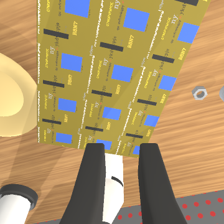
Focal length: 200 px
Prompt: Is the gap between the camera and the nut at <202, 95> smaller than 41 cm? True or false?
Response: True

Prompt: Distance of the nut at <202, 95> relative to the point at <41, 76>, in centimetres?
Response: 23.8 cm

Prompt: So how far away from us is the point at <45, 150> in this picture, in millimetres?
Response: 392 mm

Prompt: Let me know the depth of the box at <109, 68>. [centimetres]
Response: 20.0 cm

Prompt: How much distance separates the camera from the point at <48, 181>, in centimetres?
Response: 44.9 cm

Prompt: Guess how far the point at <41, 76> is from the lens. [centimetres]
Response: 20.7 cm

